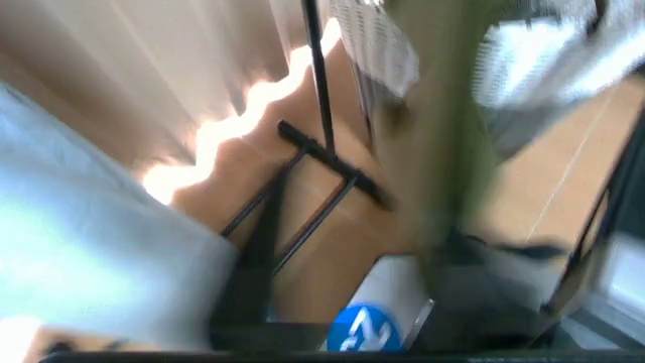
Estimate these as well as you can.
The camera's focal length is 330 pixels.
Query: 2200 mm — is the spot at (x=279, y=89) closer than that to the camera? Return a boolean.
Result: true
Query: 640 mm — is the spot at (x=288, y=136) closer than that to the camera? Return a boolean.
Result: false
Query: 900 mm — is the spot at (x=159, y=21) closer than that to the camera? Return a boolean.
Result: true
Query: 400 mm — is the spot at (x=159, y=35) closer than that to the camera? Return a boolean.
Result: false
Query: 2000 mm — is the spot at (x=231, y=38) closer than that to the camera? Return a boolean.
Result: true
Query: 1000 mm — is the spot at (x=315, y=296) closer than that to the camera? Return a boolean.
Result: true
